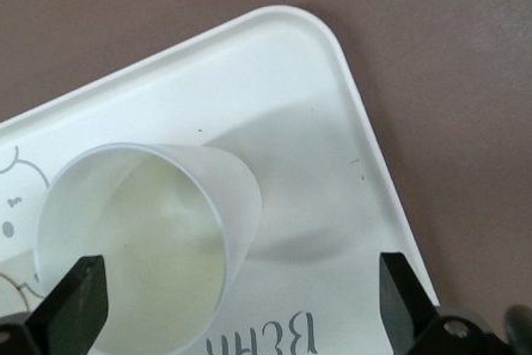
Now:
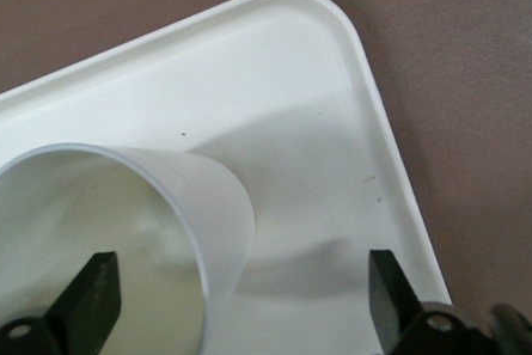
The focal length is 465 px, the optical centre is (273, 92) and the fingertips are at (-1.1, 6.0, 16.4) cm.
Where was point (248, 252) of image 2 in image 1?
[256, 226]
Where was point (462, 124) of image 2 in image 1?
[428, 114]
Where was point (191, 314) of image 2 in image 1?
[213, 277]
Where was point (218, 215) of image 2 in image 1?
[231, 194]
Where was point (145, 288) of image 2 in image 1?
[174, 257]
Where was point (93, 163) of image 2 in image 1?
[132, 156]
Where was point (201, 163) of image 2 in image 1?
[216, 154]
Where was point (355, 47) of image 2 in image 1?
[337, 55]
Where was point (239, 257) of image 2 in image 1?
[249, 231]
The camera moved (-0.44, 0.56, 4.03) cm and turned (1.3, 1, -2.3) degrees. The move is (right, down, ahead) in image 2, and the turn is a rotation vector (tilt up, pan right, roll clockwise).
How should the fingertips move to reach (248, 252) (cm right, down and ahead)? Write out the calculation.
In image 1: (256, 226)
Lens distortion: small, but the point shifts too little to triangulate reliably
Depth by eye ≈ 18.3 cm
Right of the camera = (x - centre x) * depth / focal length = (248 - 273) * 18.3 / 465 = -1.0 cm
Down from the camera = (y - centre y) * depth / focal length = (252 - 92) * 18.3 / 465 = 6.3 cm
Offset = (right, down, depth) - fingertips = (-1.0, 6.3, 18.3) - (-1.1, 6.0, 16.4) = (0.1, 0.3, 1.9) cm
Is that point where the fingertips would close? no
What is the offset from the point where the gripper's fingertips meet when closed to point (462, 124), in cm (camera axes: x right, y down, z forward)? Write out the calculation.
In image 1: (428, 114)
Lens distortion: small
Without the rotation = (428, 114) rotated by (-1.3, -1, 2.3) degrees = (418, 130)
Disparity in x = 418 - 462 = -44 px
Pixels from centre = 418 - 273 = 145 px
Depth = (focal length * move right - pixels from centre * move ahead) / disparity = (465 * (-0.44) - 145 * 4.03) / (-44) = (-204.6 - 584.35) / (-44) = -788.95 / (-44) = 17.9 cm
Right of the camera = (x - centre x) * depth / focal length = (462 - 273) * 17.9 / 465 = 7.3 cm
Down from the camera = (y - centre y) * depth / focal length = (124 - 92) * 17.9 / 465 = 1.2 cm
Offset = (right, down, depth) - fingertips = (7.3, 1.2, 17.9) - (-1.1, 6.0, 16.4) = (8.4, -4.8, 1.5) cm
Is that point where the fingertips would close? no
